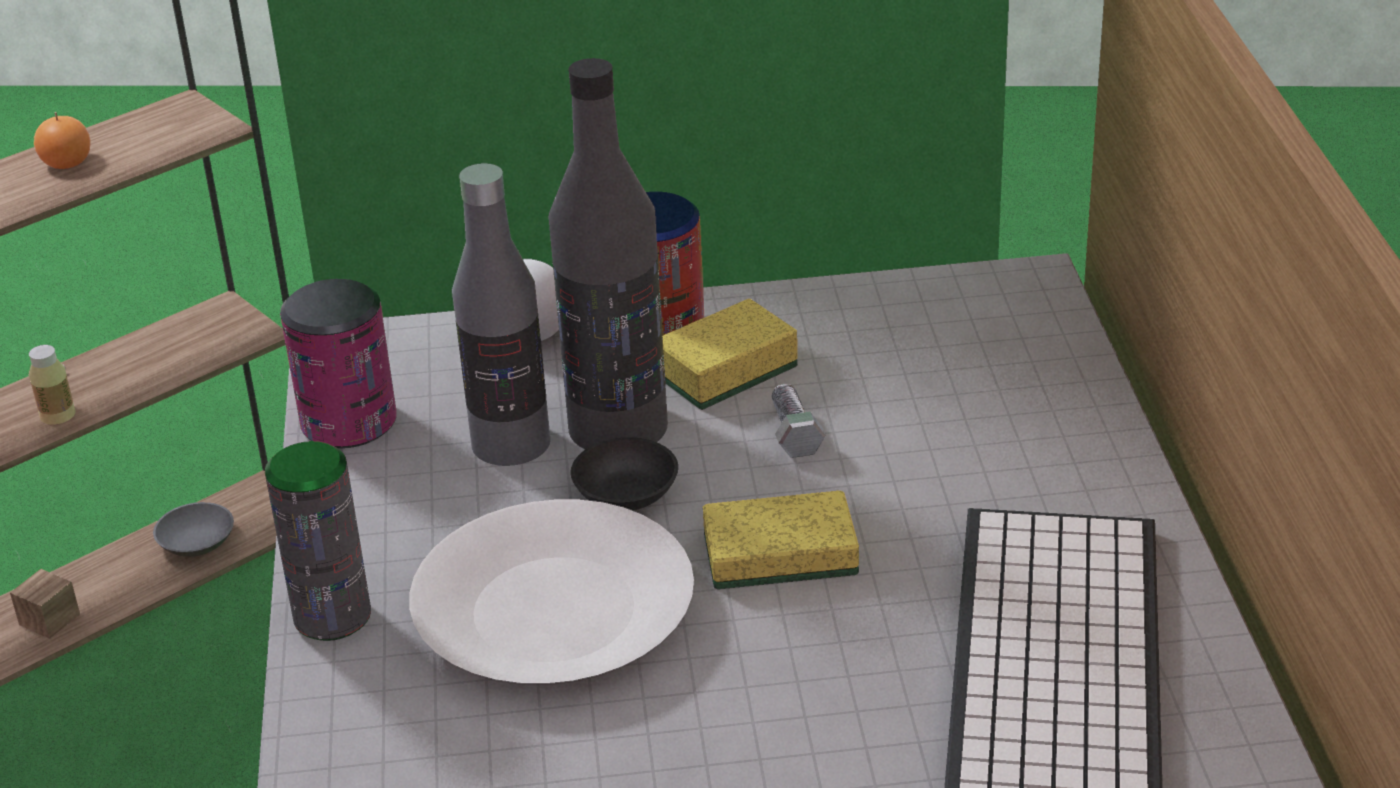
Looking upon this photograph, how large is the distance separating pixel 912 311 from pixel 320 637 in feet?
1.892

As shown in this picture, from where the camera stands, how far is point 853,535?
4.969 ft

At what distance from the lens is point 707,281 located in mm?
2169

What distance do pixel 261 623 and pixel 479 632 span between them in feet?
4.664

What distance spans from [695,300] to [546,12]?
38.8cm

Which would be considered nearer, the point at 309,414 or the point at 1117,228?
the point at 309,414

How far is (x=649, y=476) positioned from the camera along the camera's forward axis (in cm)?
161.5

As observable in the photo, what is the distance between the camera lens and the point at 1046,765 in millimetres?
1342

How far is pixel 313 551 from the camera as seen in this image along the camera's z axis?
1.438 meters

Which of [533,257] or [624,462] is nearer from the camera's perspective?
[624,462]

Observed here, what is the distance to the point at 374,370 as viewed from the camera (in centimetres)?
164.1

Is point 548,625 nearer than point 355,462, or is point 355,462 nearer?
point 548,625

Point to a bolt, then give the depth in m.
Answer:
(796, 424), 1.617 m

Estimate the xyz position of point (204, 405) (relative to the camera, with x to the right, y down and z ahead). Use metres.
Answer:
(-0.729, 0.017, 3.245)

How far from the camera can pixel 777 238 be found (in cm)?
214.9

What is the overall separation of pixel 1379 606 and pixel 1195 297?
35.7cm

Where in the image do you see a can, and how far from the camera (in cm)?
(318, 540), 143.3 cm

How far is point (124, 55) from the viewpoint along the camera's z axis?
4.084m

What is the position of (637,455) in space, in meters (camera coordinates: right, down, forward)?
(-0.046, 0.045, 1.623)
